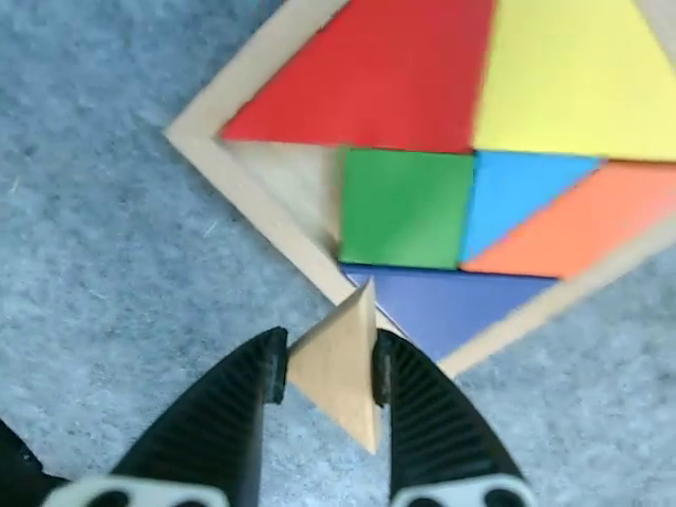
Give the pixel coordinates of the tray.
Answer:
(243, 194)
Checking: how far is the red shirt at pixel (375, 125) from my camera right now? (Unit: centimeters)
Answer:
I don't see the red shirt anywhere in the frame.
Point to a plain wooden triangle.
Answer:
(344, 385)
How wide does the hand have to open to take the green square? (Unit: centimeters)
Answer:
about 3.6 centimetres
